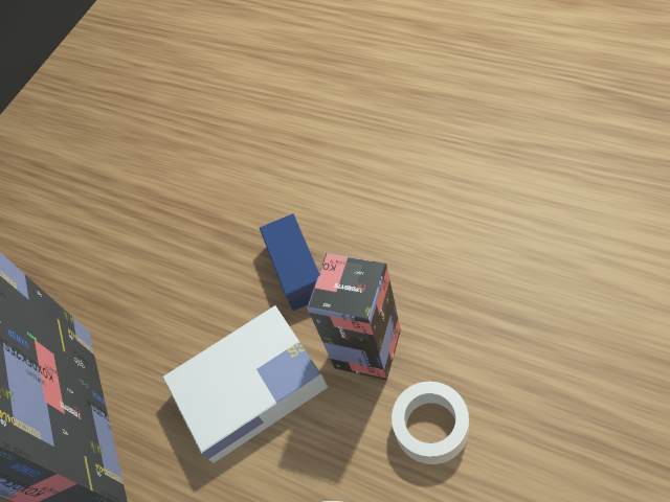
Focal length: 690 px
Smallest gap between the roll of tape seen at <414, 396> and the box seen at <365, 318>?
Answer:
0.019 m
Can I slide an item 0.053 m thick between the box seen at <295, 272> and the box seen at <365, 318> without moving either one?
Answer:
no
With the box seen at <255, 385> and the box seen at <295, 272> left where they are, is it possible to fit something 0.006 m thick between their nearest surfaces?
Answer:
yes
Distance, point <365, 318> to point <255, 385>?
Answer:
0.107 m
